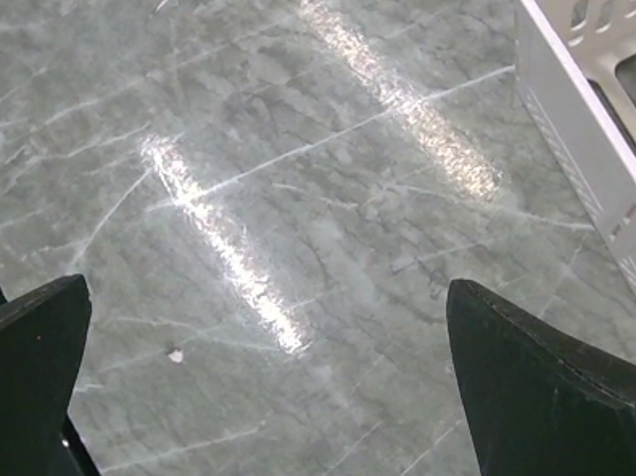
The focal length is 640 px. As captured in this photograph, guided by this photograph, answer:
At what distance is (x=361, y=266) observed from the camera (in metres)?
0.31

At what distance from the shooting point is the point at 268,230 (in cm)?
32.4

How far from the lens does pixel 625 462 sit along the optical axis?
0.240 ft

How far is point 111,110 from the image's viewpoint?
36.7cm

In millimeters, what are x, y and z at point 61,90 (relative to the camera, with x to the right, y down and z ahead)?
(-159, -91, 381)

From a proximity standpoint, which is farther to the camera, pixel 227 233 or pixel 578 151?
pixel 227 233

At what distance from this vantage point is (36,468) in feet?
0.39

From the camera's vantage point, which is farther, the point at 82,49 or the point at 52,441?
the point at 82,49

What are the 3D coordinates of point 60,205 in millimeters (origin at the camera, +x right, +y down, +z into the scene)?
(-153, -20, 367)

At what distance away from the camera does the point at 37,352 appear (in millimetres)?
119

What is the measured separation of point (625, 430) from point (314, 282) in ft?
0.79

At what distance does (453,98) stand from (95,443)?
0.26 meters

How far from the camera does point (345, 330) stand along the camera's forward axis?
0.994 ft

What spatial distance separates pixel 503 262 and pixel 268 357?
0.12 m

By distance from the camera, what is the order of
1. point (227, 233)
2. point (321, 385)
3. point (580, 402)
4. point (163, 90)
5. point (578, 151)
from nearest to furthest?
point (580, 402) → point (578, 151) → point (321, 385) → point (227, 233) → point (163, 90)

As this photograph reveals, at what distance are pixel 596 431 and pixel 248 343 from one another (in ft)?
0.82

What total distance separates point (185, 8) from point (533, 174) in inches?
8.54

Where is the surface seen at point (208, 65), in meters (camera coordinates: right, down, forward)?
(-0.062, -0.098, 0.351)

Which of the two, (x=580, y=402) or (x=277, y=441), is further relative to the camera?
(x=277, y=441)

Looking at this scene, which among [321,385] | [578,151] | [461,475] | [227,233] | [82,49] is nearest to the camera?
[578,151]

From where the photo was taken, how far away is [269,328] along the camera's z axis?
315 millimetres

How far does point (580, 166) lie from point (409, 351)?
109 millimetres

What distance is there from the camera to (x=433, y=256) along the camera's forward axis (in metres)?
0.30
